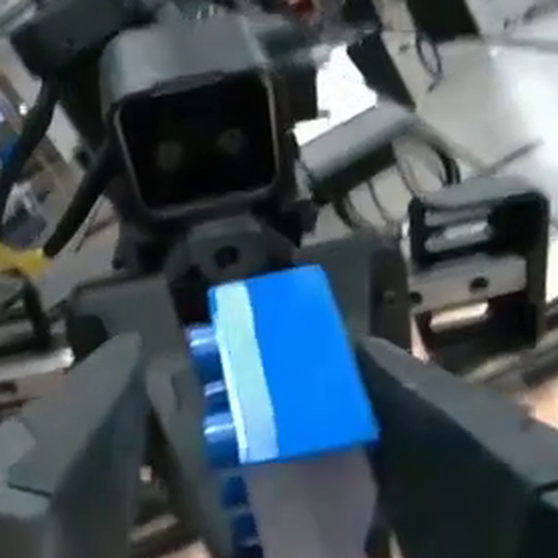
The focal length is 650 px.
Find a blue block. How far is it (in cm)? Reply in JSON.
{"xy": [292, 376], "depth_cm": 9.9}
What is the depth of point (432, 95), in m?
3.95
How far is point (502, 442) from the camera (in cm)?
6.8
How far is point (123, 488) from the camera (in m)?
0.09
